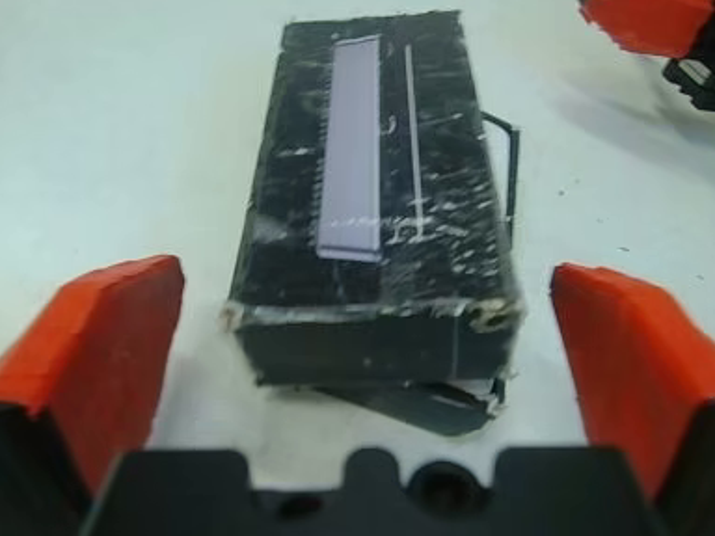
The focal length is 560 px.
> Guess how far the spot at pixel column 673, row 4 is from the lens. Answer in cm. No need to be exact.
23 centimetres.
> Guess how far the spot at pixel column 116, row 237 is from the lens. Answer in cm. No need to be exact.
15 centimetres.
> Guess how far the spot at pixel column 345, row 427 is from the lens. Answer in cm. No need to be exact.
14 centimetres.
